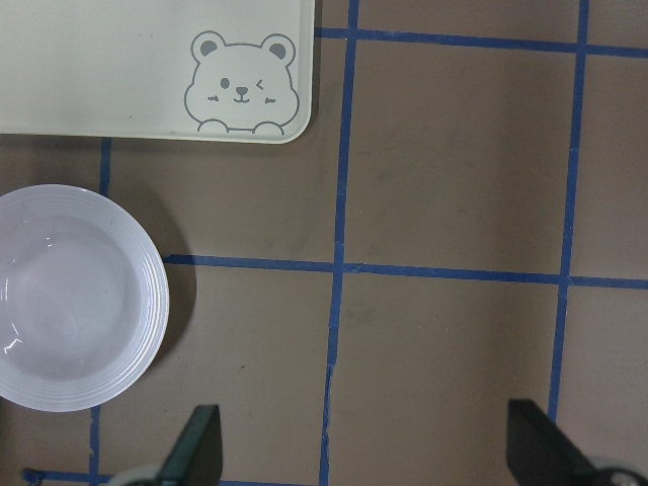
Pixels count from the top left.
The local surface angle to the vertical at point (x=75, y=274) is 86 degrees.
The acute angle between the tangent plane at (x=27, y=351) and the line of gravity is 60 degrees.
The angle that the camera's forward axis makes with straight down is 3 degrees.
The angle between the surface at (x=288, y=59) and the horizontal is 0 degrees.
